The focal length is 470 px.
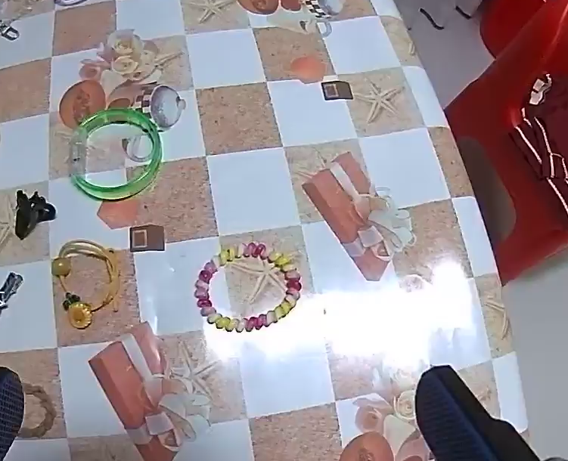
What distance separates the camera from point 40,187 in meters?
0.335

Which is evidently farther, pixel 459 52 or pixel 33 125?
pixel 459 52

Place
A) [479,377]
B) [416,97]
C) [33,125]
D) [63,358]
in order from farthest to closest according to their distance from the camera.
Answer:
[416,97] → [33,125] → [479,377] → [63,358]

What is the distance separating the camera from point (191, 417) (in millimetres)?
297

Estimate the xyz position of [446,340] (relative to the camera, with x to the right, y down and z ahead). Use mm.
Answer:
(126, 82, 335)

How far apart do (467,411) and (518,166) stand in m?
0.808

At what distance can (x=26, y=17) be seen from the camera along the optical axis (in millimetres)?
390

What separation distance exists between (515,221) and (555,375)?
0.464 meters

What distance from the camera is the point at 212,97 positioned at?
1.250 feet

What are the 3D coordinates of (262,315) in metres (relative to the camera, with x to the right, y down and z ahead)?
(-0.014, 0.060, 0.326)

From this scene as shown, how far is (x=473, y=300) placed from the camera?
1.134ft

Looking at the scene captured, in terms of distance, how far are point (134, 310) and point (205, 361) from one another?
2.46 inches

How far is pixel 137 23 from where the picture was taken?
0.401 meters

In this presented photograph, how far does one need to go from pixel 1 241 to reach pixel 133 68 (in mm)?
190

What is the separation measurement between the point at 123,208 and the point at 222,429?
18.0 cm

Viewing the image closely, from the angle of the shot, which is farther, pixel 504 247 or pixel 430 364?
pixel 504 247

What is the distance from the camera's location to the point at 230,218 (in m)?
0.348

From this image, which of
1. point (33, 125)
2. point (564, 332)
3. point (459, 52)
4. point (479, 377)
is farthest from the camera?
point (459, 52)

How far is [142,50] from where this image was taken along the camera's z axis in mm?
390

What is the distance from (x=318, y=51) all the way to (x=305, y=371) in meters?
0.282

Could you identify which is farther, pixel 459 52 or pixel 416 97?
pixel 459 52

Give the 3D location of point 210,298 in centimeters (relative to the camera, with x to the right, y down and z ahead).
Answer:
(-5.2, 4.9, 32.7)

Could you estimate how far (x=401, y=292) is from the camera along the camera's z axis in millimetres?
345
